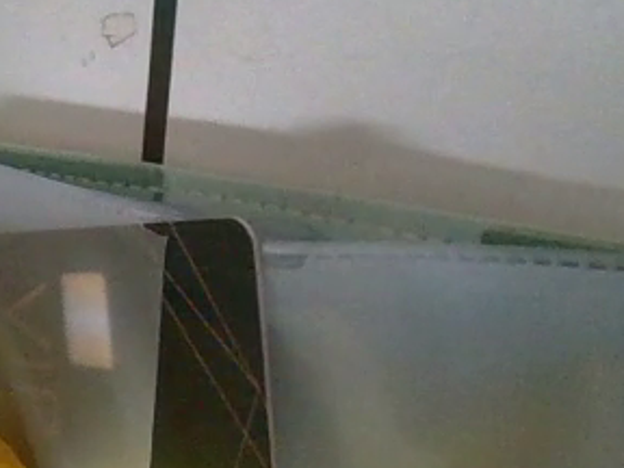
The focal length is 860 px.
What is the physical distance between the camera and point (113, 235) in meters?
0.098

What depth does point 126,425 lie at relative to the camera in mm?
99

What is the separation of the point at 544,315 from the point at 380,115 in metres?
0.028

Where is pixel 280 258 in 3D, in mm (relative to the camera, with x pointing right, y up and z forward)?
(-3, -3, 85)

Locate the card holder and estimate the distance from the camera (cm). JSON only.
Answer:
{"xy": [586, 436], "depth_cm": 7.4}

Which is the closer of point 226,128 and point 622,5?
point 622,5

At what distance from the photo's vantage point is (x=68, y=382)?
0.105 metres

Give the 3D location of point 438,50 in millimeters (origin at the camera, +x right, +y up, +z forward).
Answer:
(12, 17, 87)

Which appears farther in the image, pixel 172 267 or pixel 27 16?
pixel 27 16

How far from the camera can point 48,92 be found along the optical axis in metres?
0.121

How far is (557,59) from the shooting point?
80mm

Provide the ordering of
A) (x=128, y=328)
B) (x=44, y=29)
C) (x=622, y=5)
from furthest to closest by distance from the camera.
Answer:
1. (x=44, y=29)
2. (x=128, y=328)
3. (x=622, y=5)

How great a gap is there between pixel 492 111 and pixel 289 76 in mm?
24

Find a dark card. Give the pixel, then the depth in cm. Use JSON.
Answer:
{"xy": [204, 436], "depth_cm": 9.2}

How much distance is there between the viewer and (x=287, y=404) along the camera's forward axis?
0.280 ft

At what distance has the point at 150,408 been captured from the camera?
97 mm

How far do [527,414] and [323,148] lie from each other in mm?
36

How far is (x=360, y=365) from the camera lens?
0.082m
